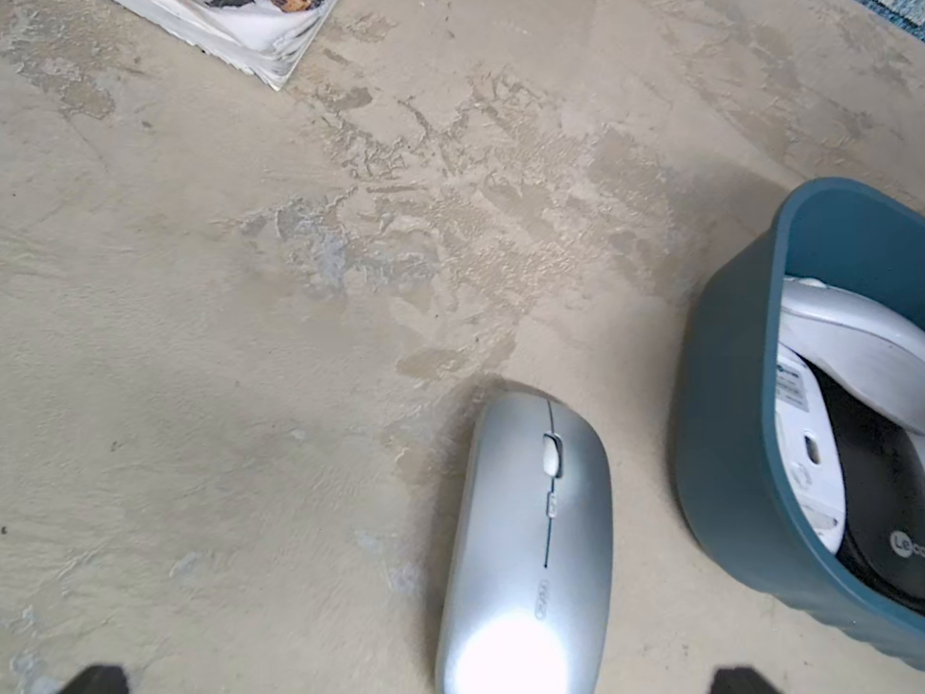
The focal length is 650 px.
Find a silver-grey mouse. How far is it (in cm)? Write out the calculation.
Position in the image: (529, 574)
Edge pixels: (453, 559), (609, 585)
Apparent span = √((609 − 453)² + (585 − 559)²) = 158 px
Actual span ≈ 5.4 cm
Distance = focal length × actual span ÷ apparent span = 650 × 5.4 ÷ 158 = 22.2 cm
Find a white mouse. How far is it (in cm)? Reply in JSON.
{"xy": [881, 358], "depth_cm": 26.2}
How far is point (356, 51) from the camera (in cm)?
29.1
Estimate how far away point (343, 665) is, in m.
0.201
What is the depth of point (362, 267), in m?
0.253
